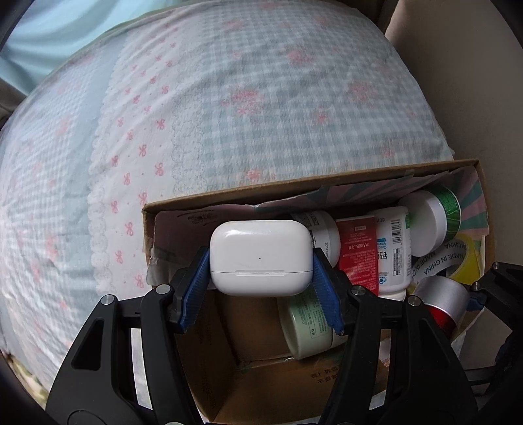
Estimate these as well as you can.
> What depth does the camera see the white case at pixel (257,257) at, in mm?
~104 mm
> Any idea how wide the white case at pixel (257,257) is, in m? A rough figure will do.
~0.06 m
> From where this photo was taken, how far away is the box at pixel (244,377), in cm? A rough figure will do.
~15 cm
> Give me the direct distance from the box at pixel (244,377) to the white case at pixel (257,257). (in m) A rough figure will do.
~0.14 m
